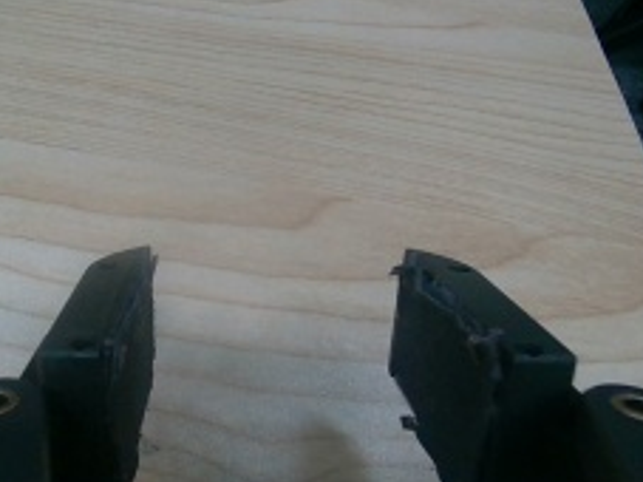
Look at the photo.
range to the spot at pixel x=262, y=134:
7 inches.
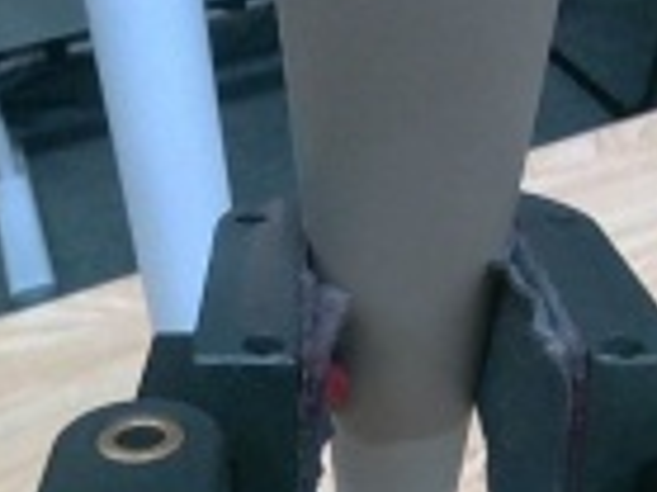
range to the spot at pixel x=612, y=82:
72 inches.
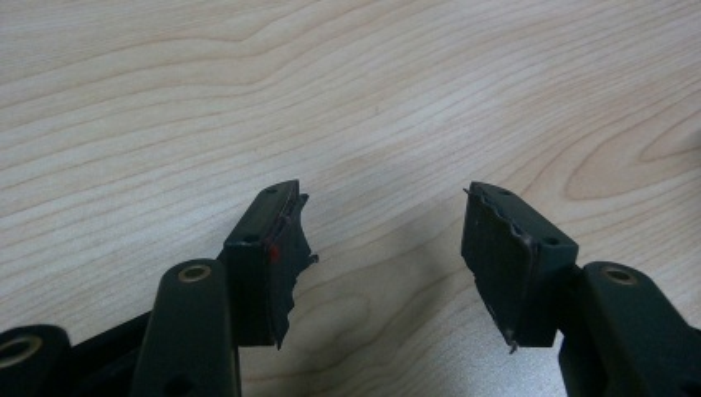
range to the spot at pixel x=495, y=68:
6 inches.
